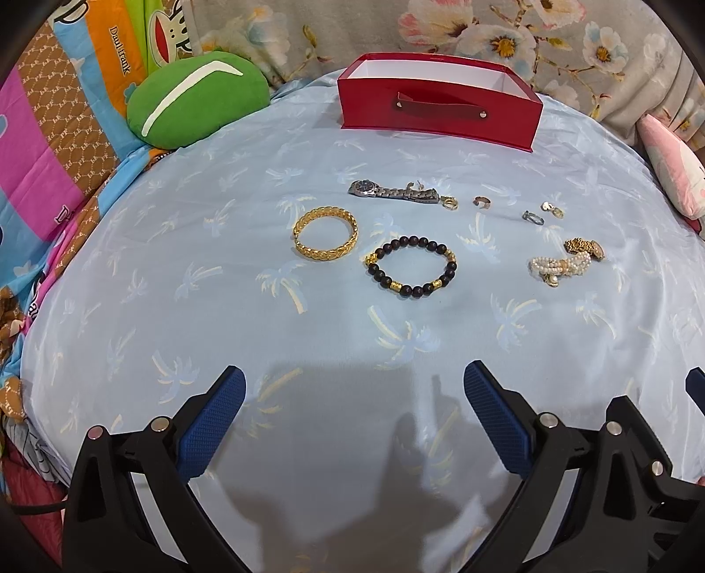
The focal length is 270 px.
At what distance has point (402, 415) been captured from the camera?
142 millimetres

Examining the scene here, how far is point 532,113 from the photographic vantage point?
0.914 feet

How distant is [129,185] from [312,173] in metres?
0.420

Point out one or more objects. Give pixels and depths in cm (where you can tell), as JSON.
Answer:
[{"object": "small gold ring", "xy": [450, 204]}, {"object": "pearl bracelet", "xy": [558, 266]}, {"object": "pale blue sheet", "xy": [220, 309], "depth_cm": 19.5}, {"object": "silver watch", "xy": [392, 191], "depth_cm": 26.2}, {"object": "gold watch", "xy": [585, 248]}, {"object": "black bead bracelet", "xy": [411, 268]}]

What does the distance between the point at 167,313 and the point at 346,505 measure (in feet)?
0.664

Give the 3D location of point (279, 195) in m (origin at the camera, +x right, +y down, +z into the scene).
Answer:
(-0.080, -0.099, 0.278)

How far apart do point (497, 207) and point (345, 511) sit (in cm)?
28.7

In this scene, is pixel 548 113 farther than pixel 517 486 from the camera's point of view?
Yes

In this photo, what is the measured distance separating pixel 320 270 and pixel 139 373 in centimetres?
17.7

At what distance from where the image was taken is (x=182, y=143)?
0.446 meters

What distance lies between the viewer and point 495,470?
0.372 ft

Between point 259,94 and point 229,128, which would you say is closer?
point 229,128

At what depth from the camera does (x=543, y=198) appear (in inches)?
10.08

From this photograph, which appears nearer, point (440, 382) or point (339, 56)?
point (440, 382)

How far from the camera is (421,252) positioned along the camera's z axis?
21.5 centimetres

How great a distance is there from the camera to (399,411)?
0.470 feet

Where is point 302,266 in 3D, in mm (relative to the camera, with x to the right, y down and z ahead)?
(-40, -15, 214)

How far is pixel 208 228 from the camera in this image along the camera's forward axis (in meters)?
0.258
